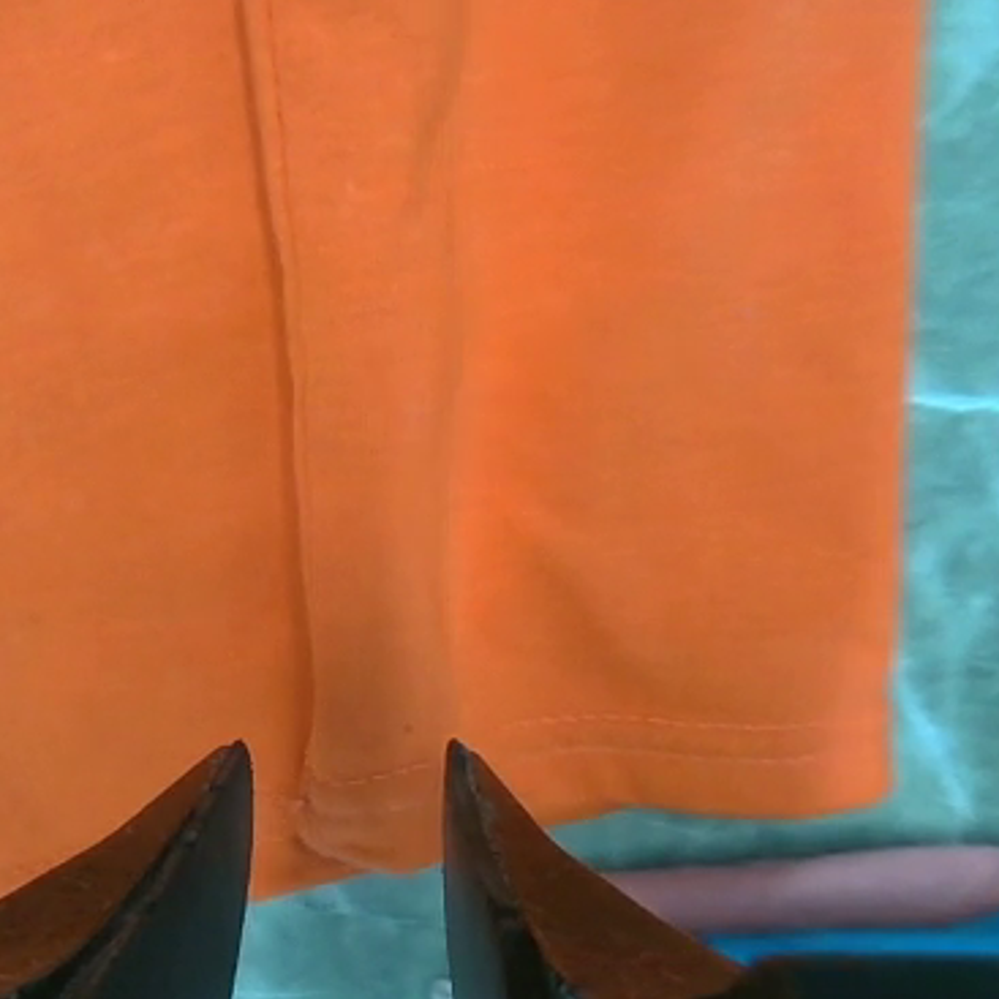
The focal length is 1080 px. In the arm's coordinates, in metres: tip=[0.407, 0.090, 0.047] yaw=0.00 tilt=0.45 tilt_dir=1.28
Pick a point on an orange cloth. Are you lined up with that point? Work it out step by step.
Orange cloth: pixel (36, 398)
Spot straight below the gripper: (325, 675)
Gap right in the picture ≈ -0.041 m
Gap up in the picture ≈ 0.045 m
Picture right, in the arm's axes = (cos(yaw), sin(yaw)) = (cos(0.00), sin(0.00)) = (1.000, 0.000)
Picture up, in the arm's axes = (-sin(yaw), cos(yaw)) = (0.000, 1.000)
Move = gap right × picture right + gap up × picture up = -0.041 × (1.000, 0.000) + 0.045 × (0.000, 1.000) = (-0.041, 0.045) m
Target = tip + move = (0.407, 0.090) + (-0.041, 0.045) = (0.366, 0.135) m
Distance to move = √((-0.041)² + 0.045²) = 0.061 m
Lined up (within 0.02 m)? 0.061 ≥ 0.02, so no
